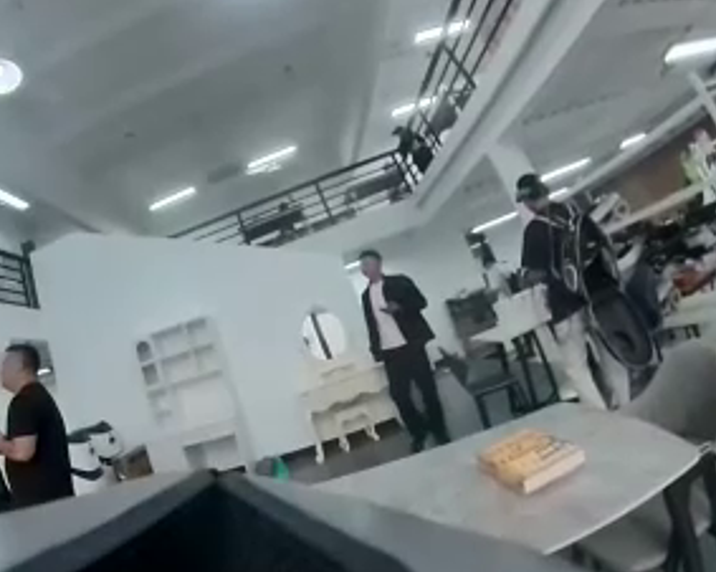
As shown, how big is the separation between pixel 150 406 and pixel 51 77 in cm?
514.5

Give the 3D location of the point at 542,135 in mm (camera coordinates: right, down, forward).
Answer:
(2634, -2001, 5241)

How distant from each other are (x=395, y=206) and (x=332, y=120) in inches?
135.51

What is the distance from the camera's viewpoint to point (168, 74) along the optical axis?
534.8 centimetres

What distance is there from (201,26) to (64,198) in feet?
15.171

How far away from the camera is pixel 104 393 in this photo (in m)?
3.784

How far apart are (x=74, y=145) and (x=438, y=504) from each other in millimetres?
7685

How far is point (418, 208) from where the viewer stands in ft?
22.281

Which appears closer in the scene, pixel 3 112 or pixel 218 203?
pixel 3 112

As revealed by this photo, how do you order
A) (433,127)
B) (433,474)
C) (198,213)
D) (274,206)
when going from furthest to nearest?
(198,213) → (274,206) → (433,127) → (433,474)

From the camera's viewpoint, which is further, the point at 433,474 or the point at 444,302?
the point at 444,302

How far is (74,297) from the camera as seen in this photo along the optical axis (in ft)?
12.954

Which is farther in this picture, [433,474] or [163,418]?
[163,418]

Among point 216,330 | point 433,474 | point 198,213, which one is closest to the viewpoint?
point 433,474

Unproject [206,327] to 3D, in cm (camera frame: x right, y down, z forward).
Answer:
(-172.8, 50.2, 417.2)

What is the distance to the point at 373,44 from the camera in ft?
21.863

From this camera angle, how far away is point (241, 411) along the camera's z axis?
4127 mm

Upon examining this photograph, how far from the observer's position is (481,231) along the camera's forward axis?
7.509 meters

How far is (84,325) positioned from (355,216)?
4630 mm

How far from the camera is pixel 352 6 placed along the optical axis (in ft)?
19.261

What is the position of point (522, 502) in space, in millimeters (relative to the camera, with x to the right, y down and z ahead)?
(388, 465, 815)

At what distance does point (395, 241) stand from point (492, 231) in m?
1.906

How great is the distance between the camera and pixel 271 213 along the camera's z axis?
6656 millimetres
